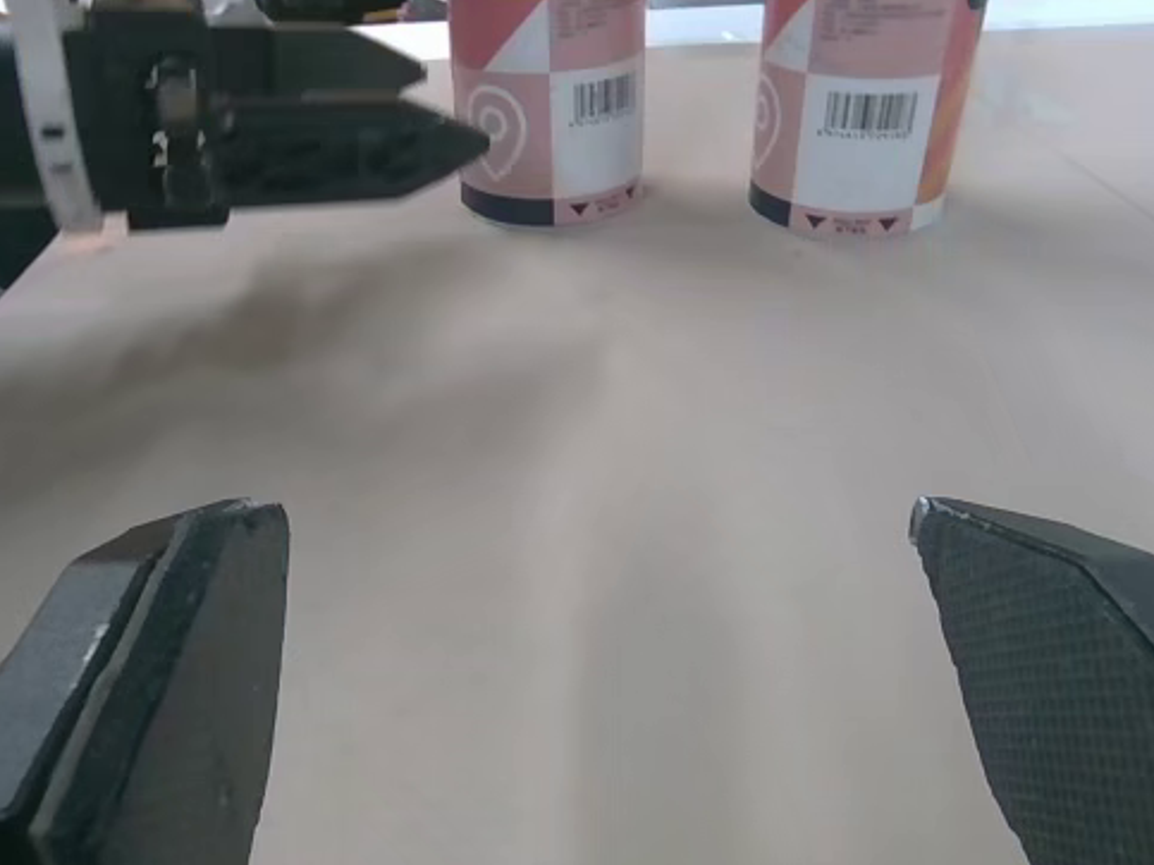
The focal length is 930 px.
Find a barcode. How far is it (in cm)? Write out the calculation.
Position in the image: (849, 111)
Endpoints: (827, 112), (913, 115)
Span in pixels = √((913 - 827)² + (115 - 112)²) = 86 px
Real span ≈ 2.6 cm
Distance = focal length × real span / span in pixels = 930 × 2.6 / 86 = 28.1 cm
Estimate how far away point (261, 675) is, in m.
0.088
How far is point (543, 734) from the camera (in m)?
0.157
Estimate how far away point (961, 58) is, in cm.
28.2
